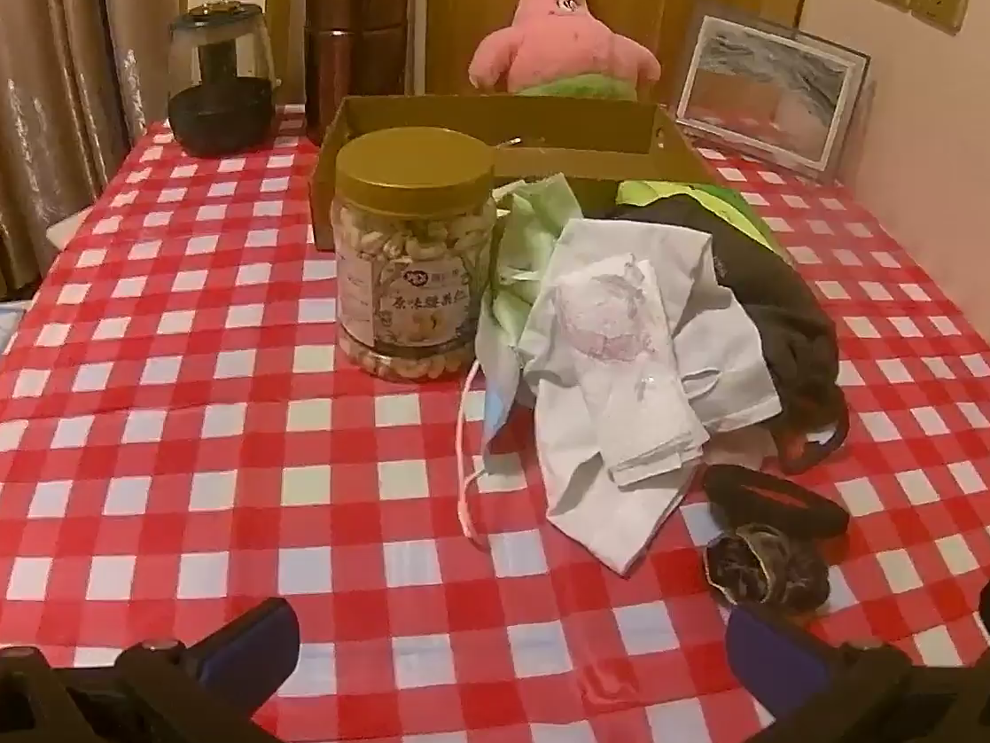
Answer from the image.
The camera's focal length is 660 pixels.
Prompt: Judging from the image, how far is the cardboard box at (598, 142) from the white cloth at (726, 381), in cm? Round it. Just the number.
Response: 43

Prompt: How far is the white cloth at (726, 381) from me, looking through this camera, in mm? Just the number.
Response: 353

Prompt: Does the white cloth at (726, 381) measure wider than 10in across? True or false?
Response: False.

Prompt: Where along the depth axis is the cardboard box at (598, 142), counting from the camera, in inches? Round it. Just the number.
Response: 26

